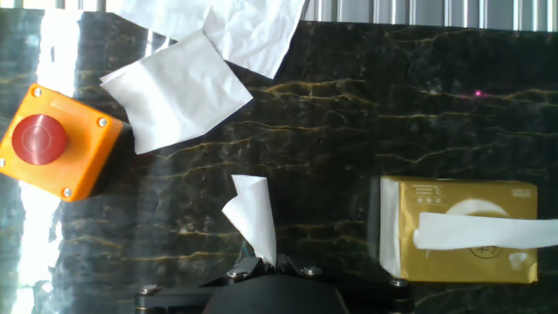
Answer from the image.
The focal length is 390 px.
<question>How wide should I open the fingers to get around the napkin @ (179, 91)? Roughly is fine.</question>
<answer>approximately 0.11 meters</answer>
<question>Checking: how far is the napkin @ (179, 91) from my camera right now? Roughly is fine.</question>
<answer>approximately 0.38 meters</answer>
